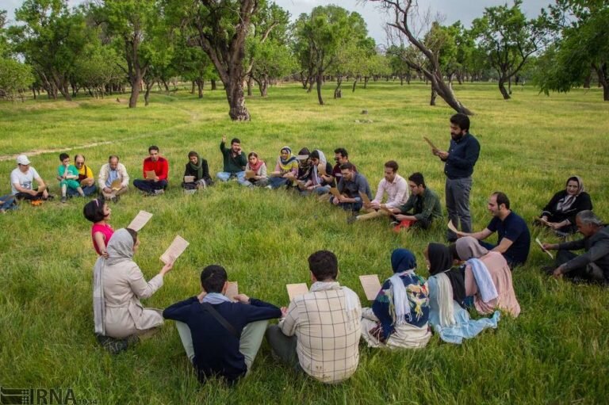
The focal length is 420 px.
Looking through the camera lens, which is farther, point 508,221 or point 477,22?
point 477,22

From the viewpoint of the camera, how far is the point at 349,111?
31344 mm

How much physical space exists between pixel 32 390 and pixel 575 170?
530 inches

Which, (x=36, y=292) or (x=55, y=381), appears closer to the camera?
(x=55, y=381)

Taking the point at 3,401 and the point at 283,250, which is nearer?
the point at 3,401

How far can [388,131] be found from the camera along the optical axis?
778 inches

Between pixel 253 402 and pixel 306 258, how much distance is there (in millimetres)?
2920

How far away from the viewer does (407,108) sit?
32.2 metres

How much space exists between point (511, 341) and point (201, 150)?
13177 mm

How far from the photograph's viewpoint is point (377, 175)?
11.3 metres

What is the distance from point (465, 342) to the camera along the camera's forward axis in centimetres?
412

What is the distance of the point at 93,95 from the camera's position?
6203cm

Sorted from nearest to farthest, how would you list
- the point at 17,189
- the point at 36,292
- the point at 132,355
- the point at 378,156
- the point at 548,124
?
1. the point at 132,355
2. the point at 36,292
3. the point at 17,189
4. the point at 378,156
5. the point at 548,124

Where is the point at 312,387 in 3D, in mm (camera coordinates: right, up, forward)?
(66, -1608, 3637)

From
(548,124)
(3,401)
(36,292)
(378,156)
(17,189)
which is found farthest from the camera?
(548,124)

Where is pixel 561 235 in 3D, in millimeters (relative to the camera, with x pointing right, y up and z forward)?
(4334, -561, 7039)

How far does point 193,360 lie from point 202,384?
23 cm

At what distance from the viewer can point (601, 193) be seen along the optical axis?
924 cm

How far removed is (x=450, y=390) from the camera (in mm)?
3527

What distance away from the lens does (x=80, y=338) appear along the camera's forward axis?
4.36 m

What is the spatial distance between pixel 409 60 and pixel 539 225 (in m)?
22.3

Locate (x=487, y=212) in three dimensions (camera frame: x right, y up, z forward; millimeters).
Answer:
(3591, -187, 8211)

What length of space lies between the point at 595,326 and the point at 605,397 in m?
1.12
